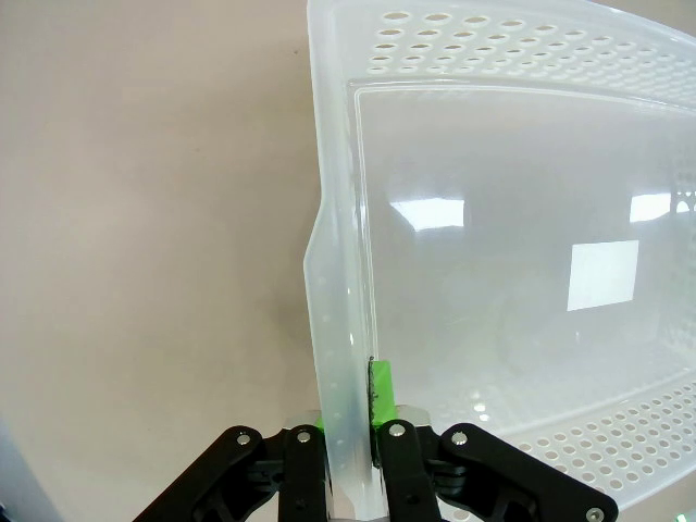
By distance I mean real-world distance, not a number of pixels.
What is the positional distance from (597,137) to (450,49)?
114 mm

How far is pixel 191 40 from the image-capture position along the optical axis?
168 mm

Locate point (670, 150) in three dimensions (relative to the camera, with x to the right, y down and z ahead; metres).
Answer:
(0.202, -0.073, 0.179)

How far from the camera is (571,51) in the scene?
0.119 meters

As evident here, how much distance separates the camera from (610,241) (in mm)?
197

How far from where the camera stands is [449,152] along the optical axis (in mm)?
183

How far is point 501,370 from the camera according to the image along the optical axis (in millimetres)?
217

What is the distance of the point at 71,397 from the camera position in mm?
237

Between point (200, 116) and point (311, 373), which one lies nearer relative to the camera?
point (200, 116)

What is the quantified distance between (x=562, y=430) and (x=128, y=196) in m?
0.301

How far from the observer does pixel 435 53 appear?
132mm

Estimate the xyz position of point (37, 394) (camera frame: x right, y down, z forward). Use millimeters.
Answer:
(-256, 105, 241)

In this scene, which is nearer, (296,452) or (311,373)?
(296,452)

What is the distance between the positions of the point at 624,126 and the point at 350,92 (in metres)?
0.155

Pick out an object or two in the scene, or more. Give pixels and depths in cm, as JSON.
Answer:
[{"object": "white label", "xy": [604, 275], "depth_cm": 20.3}]

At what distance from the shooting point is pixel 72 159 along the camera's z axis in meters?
0.187

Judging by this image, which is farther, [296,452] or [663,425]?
[663,425]

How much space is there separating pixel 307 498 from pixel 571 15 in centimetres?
15.2
